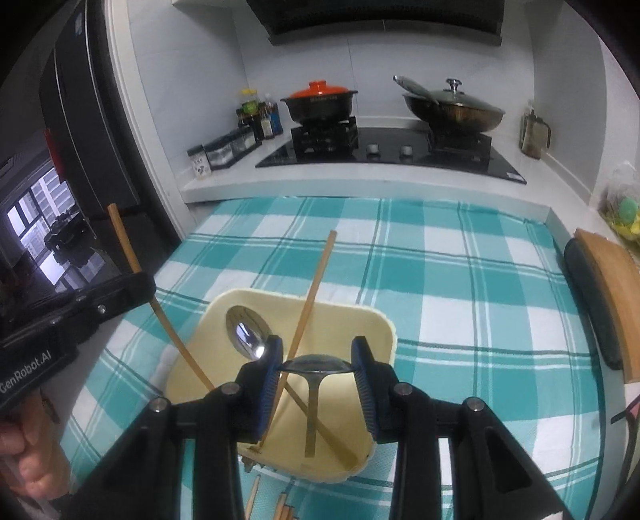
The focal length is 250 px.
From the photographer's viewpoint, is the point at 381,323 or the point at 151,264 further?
the point at 151,264

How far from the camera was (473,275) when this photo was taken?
0.331m

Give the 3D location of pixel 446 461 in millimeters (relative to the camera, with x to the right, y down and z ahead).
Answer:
(133, 188, 170)

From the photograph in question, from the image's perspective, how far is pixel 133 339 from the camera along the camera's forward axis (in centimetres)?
34.4

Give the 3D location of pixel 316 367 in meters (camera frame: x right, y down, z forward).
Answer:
(0.000, 0.040, 0.104)

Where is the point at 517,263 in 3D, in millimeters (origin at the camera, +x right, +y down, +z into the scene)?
(359, -24, 327)

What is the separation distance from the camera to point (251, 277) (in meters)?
0.407

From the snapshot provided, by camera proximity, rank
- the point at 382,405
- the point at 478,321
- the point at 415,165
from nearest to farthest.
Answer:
the point at 382,405, the point at 478,321, the point at 415,165

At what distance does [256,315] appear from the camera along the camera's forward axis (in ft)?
0.741

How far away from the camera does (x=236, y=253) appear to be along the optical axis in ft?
1.519

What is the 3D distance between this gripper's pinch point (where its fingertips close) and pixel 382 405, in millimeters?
61

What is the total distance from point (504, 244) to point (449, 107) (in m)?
0.363

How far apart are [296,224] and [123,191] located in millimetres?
724

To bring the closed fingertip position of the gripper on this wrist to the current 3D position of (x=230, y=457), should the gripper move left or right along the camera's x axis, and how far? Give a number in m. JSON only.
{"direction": "left", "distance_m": 0.024}

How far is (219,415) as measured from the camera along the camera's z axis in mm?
64

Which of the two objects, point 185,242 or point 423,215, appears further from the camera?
point 185,242

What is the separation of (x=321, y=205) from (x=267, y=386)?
1.604 ft

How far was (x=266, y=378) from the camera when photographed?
86 mm

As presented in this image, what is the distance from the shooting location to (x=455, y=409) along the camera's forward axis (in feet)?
0.221

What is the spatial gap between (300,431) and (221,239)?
421 mm

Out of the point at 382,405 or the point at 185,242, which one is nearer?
the point at 382,405

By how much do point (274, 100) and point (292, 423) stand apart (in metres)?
1.135

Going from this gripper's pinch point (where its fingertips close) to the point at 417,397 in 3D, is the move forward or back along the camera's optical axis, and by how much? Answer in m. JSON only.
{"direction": "back", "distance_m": 0.057}

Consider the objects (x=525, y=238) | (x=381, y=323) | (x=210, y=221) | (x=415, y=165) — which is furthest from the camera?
(x=210, y=221)

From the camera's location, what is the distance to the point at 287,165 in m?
0.617

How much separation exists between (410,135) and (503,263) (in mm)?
594

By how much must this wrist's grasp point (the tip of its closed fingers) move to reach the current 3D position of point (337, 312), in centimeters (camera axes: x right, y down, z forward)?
(1.6, -0.9, 6.1)
